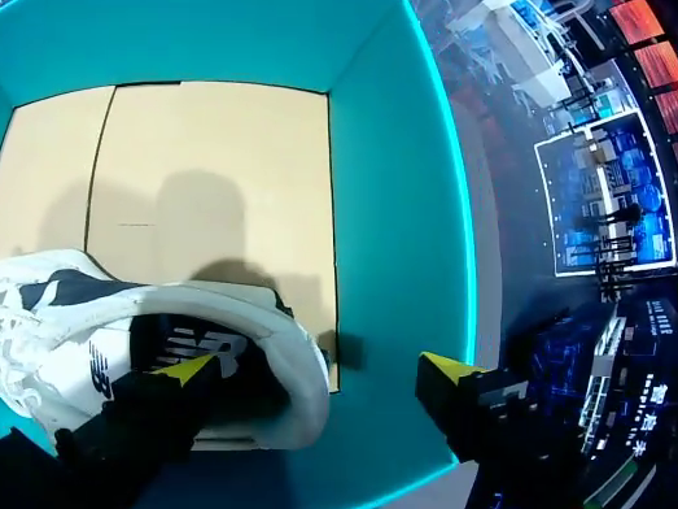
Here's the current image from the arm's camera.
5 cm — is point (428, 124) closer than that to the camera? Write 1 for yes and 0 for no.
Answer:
0
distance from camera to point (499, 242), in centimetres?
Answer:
Looks like 37.0 cm.
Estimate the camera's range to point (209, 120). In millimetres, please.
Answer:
194 mm.
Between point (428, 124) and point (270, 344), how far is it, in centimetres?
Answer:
Estimated: 13.0 cm.
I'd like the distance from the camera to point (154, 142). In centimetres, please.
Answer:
The camera is 17.3 cm from point (154, 142).
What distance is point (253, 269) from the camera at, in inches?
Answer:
The camera is 8.0 in from point (253, 269).
